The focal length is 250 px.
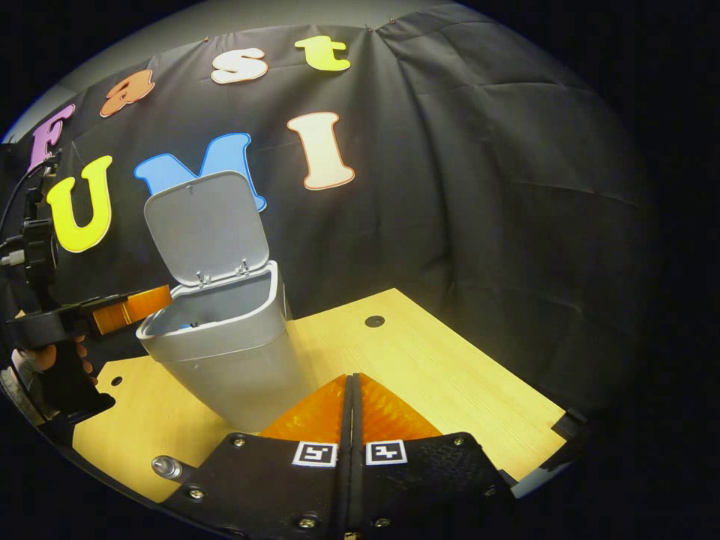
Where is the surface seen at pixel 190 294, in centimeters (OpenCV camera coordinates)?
(-32.0, 5.0, 36.6)

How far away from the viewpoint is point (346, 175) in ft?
2.335

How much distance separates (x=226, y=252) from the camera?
0.382 metres

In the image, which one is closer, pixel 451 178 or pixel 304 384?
pixel 304 384

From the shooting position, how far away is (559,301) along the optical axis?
59.1cm

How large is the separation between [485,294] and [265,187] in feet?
2.802

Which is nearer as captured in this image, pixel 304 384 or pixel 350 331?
pixel 304 384

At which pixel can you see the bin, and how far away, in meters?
[231,361], 0.242 meters

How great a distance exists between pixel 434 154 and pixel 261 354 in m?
0.853

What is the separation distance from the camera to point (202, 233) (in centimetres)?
35.0

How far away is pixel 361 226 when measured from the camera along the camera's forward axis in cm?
78.7

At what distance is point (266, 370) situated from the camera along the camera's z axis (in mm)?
266

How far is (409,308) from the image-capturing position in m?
0.727

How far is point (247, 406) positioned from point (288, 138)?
76.0cm

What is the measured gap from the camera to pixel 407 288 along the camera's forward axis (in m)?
0.930

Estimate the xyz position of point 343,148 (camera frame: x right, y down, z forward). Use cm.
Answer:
(-5.3, -44.1, 67.6)

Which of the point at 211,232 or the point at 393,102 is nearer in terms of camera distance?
the point at 211,232

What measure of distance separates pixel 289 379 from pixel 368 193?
0.669 m

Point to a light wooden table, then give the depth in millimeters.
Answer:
(441, 376), 438 millimeters
